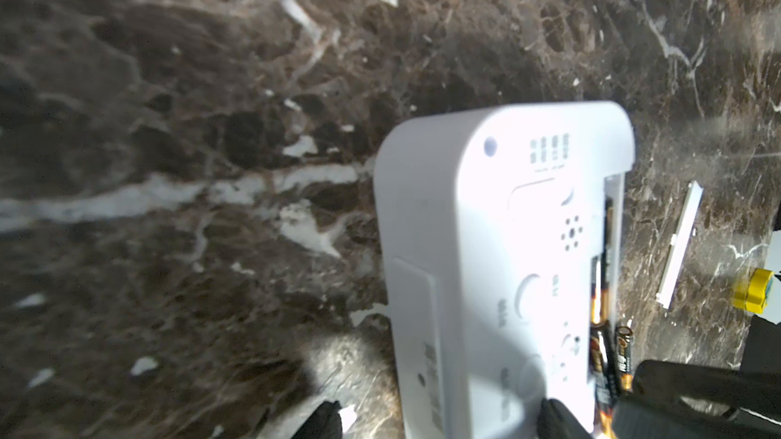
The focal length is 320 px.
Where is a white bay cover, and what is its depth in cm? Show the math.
Location: (681, 247)
Endpoints: (660, 305), (698, 183)
Span in the image = √((698 - 660)² + (305 - 183)²) = 128 px
True span ≈ 9.9 cm
Depth = focal length · true span / span in the image = 320 · 9.9 / 128 = 24.8 cm
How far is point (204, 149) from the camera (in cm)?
7.8
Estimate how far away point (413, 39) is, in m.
0.104
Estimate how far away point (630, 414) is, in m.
0.107
